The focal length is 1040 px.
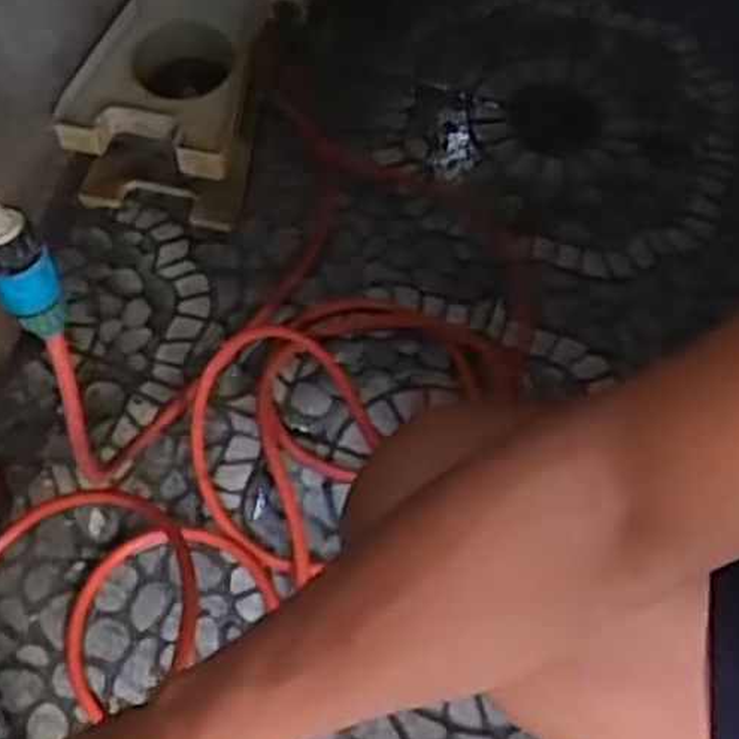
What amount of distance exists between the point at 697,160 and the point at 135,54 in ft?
1.83

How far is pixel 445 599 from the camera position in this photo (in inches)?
16.95

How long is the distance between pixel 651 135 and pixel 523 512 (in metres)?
0.73

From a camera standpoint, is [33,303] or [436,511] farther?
[33,303]

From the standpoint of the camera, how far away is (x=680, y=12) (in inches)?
43.55

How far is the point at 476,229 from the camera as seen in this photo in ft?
3.22

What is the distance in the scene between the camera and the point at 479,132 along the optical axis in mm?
1036

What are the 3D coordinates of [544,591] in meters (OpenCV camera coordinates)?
(0.068, 0.086, 0.427)

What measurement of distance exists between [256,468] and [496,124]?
1.419 ft

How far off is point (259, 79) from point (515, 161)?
26.7 centimetres

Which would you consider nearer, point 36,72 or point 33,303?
point 33,303

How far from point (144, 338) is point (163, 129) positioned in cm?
19.1

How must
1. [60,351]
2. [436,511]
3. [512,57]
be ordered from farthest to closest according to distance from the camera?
[512,57], [60,351], [436,511]

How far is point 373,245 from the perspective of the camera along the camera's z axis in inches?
38.41

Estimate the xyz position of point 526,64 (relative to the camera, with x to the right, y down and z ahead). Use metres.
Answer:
(0.164, -0.319, 1.087)

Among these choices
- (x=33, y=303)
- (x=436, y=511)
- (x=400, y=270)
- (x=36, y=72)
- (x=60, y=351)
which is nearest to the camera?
(x=436, y=511)

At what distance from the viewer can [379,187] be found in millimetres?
1008

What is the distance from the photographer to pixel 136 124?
35.88 inches

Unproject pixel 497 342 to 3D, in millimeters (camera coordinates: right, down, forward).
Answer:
(111, -25, 923)

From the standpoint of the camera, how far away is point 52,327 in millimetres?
557

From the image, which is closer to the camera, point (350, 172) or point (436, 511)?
point (436, 511)

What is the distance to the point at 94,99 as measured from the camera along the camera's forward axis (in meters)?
0.94

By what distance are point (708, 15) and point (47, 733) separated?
940 millimetres
